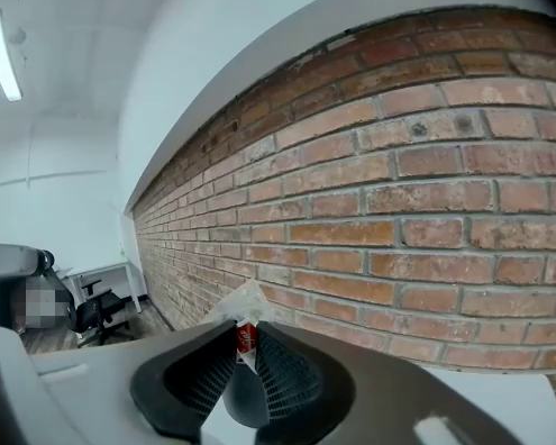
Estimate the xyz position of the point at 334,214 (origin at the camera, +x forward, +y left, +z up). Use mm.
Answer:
(326, -109, 17)

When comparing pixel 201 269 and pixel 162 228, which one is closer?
pixel 201 269

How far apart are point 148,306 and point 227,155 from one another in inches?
88.54

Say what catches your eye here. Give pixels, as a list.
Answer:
- tea bag (247, 301)

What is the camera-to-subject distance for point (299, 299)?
15.09 inches

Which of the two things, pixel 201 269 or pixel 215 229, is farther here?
pixel 201 269

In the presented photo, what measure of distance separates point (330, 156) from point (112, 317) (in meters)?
2.561

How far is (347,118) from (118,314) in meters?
2.641

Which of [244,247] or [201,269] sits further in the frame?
[201,269]

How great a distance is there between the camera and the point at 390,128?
9.84 inches

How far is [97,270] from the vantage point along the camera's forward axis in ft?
3.780

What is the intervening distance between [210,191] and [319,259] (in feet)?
1.427

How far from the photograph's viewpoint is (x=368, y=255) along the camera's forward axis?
291 mm

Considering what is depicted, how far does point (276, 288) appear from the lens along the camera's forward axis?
42.3 cm

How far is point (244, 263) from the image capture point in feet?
1.614

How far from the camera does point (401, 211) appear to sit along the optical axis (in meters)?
0.255

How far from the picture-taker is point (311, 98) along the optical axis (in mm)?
322

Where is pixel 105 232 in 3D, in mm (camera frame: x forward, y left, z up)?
(1468, 2178, -59)
